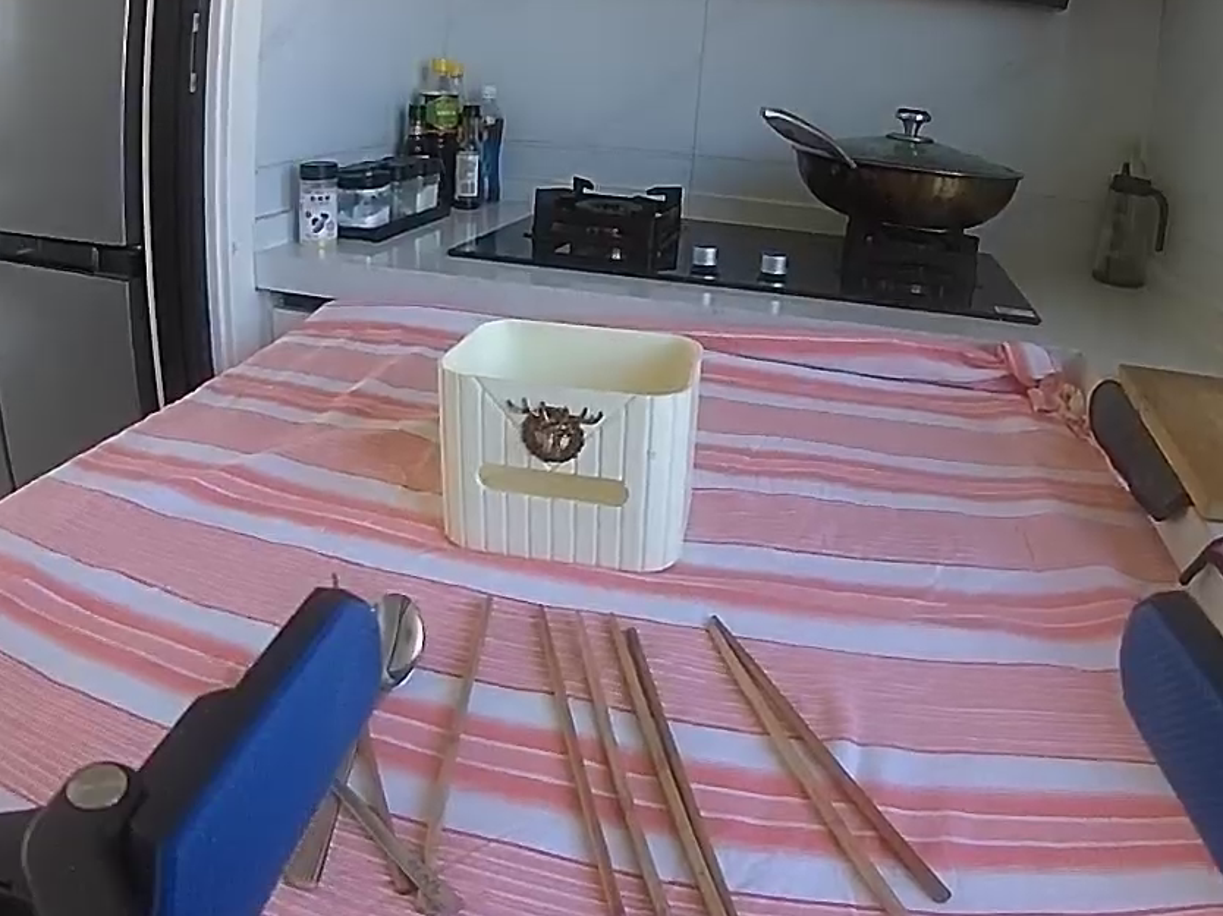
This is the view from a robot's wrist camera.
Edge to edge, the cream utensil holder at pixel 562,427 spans 16.2 centimeters.
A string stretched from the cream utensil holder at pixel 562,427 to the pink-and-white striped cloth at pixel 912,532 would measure 27.2 centimeters.
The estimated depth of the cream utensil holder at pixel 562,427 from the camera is 53.8 centimeters.
